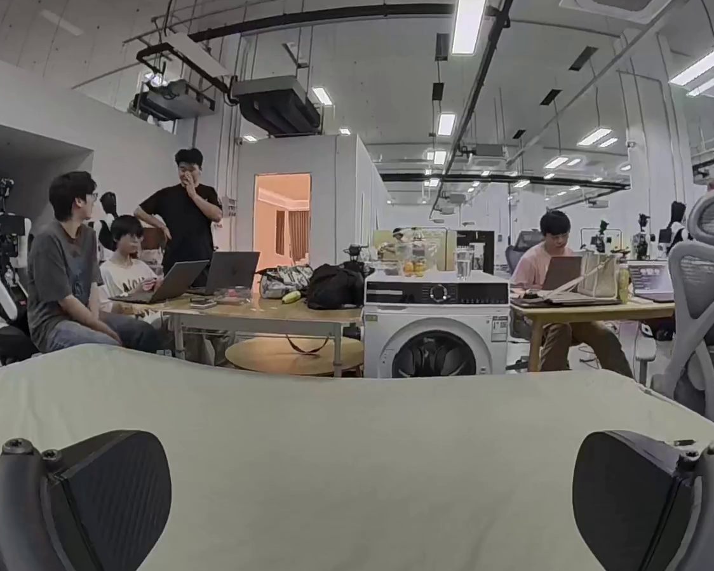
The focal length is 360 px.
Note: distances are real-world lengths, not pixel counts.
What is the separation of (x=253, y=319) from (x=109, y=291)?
1186 millimetres

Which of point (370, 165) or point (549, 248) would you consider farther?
point (370, 165)

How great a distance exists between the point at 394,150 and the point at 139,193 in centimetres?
557.7

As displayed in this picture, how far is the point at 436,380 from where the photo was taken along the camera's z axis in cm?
108.2

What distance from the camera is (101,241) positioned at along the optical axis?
3.14 m

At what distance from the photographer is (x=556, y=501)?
44.5 cm

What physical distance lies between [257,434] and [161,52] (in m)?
5.18

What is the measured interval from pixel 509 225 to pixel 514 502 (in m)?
8.01

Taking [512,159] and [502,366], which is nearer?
[502,366]

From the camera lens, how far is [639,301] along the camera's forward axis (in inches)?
50.36

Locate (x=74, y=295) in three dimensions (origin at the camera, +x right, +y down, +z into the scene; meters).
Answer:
(-1.348, 0.071, 1.386)

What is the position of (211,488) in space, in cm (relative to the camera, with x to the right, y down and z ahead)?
(-23.7, 33.4, 50.5)

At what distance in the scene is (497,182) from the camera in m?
7.66

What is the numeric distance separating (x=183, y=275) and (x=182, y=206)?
4.112 feet

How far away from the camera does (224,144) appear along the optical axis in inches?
233.09

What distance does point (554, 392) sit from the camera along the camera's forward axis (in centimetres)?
88.5

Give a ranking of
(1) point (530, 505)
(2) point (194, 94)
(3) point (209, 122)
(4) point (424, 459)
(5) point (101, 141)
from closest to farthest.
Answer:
1. (1) point (530, 505)
2. (4) point (424, 459)
3. (5) point (101, 141)
4. (2) point (194, 94)
5. (3) point (209, 122)

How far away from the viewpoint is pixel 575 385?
0.92 meters

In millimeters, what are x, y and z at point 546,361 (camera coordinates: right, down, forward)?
(1043, 434, 1801)

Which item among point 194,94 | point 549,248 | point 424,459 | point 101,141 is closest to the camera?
point 424,459

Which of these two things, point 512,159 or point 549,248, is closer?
point 549,248

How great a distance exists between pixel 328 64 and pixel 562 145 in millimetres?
5761

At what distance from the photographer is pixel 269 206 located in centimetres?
667.4
